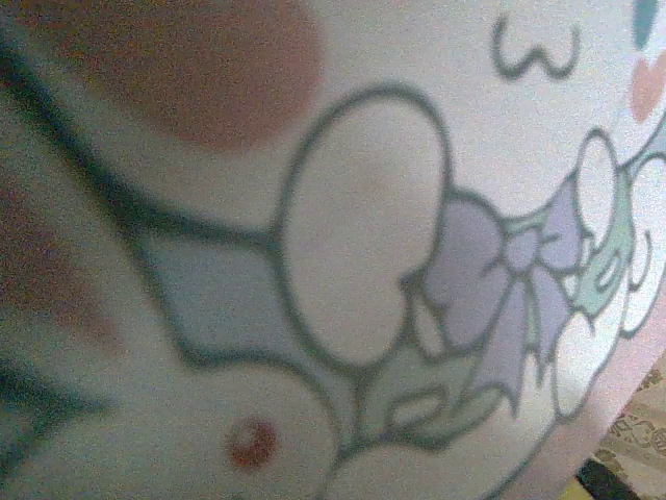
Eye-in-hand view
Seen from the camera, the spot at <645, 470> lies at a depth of 47.4 centimeters.
